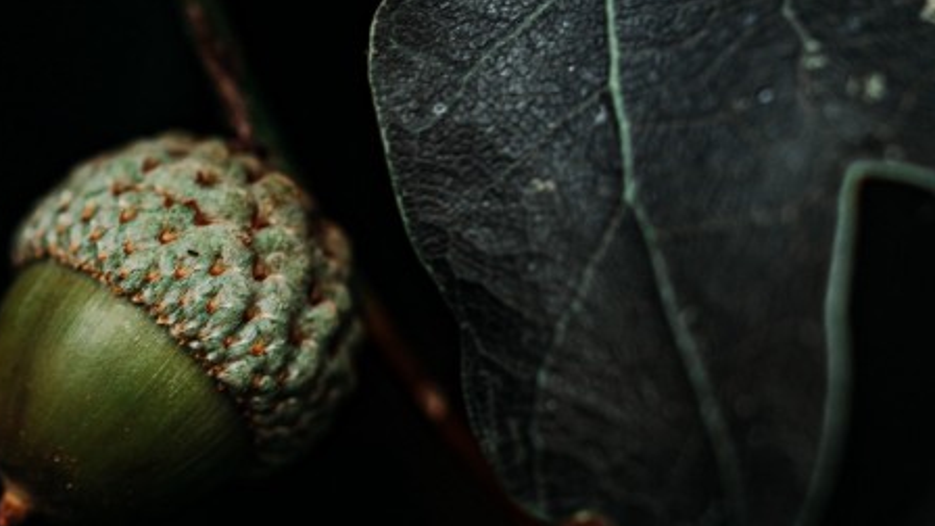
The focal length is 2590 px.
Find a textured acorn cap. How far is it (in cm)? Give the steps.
Location: (218, 274)
Opposite edges: (88, 161), (347, 391)
Span in the image = √((347 − 88)² + (391 − 161)²) = 346 px
True span ≈ 1.7 cm
Depth = focal length × true span / span in the image = 2590 × 1.7 / 346 = 12.7 cm
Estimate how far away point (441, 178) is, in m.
0.114
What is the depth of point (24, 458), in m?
0.125
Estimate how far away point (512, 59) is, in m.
0.115
